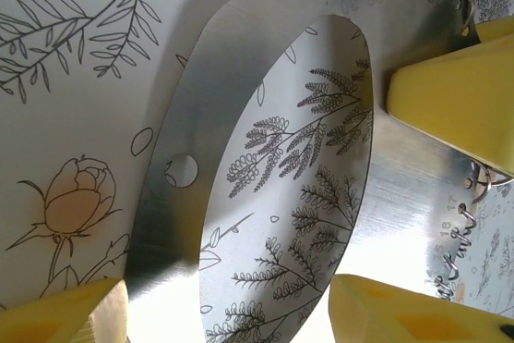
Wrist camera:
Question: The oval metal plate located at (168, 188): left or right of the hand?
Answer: Left.

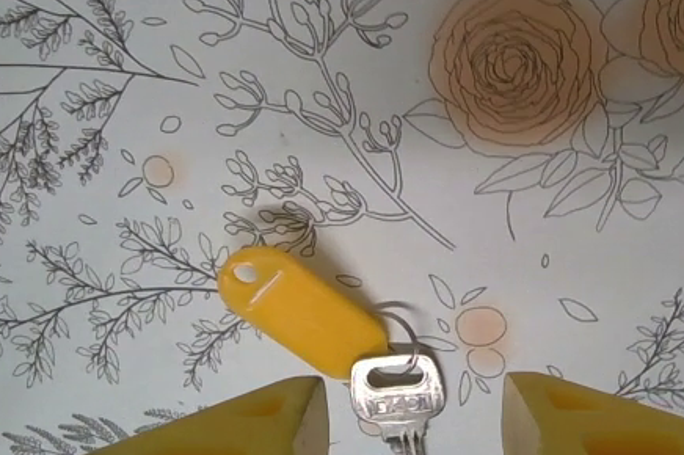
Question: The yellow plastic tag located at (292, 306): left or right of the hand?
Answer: Left.

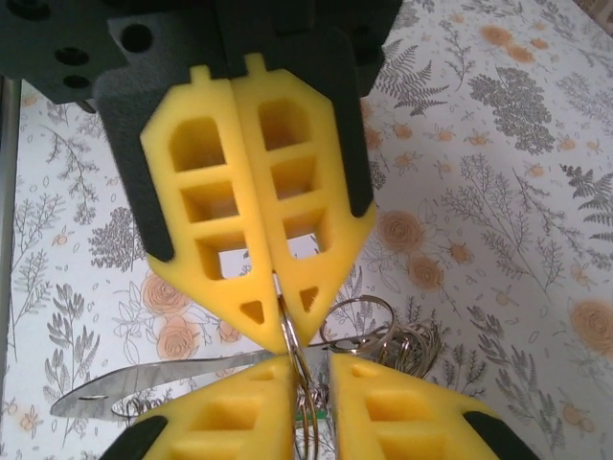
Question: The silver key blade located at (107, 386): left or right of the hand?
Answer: Left.

